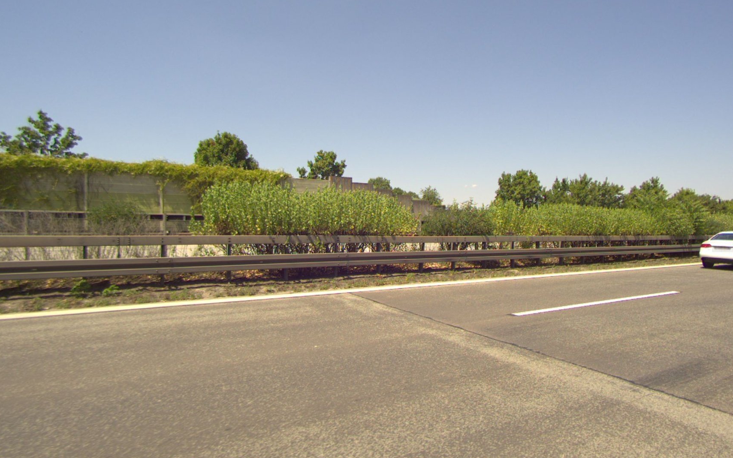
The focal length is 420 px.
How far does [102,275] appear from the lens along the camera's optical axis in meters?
7.70

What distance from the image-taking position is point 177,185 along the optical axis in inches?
1074

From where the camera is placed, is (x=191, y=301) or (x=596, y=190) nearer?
(x=191, y=301)

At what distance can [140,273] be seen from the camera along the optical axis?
26.3 feet

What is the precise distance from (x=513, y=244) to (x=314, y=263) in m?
7.97

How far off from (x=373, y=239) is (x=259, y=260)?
10.3 ft

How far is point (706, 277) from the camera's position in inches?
502

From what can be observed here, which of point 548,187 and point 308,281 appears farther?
point 548,187

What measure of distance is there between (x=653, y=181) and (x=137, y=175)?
6708 centimetres

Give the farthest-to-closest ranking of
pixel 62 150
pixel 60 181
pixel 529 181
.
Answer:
pixel 529 181
pixel 62 150
pixel 60 181

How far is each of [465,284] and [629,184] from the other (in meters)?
65.0

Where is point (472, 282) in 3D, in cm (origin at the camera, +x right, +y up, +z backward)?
(275, -135, -1104)

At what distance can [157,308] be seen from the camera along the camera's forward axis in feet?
24.2

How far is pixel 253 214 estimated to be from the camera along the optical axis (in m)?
9.62

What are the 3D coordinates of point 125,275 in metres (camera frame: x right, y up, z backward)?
(-4.51, -0.83, -7.89)

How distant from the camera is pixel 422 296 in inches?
346

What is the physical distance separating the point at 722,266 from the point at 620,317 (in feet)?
41.9

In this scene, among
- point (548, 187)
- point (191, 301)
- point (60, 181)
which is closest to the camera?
point (191, 301)

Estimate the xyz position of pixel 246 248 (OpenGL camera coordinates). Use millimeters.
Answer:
(-2769, -420, -9766)

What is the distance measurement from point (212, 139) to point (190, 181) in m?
6.07

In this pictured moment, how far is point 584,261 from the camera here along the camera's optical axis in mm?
16455

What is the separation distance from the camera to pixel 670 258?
737 inches

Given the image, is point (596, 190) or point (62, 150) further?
point (596, 190)
